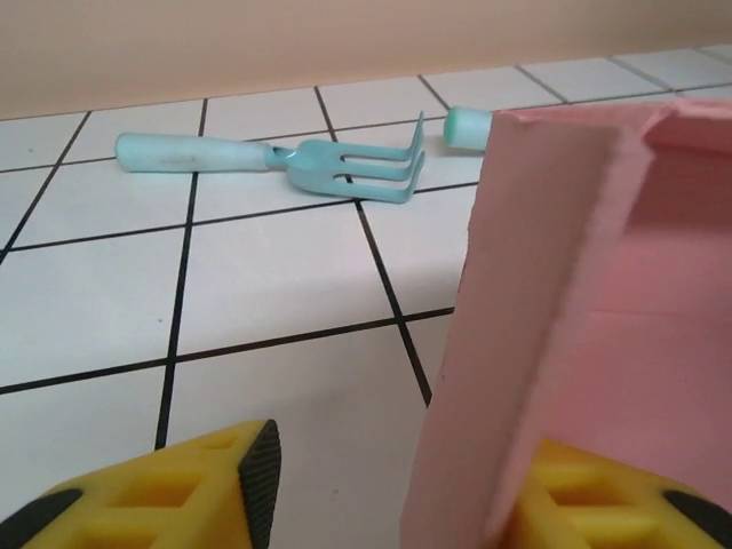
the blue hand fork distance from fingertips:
0.228 m
